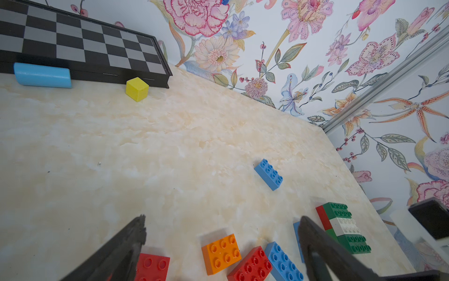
1. When rendering a z-buffer whose values increase with distance from the camera, which has the smaller value, the orange brick at column 220, row 253 or the blue brick at column 269, row 174?
the orange brick
2. If a function returns true when its first argument is nearer the camera, does `check(the orange brick at column 220, row 253, the blue brick at column 269, row 174)` return true?
yes
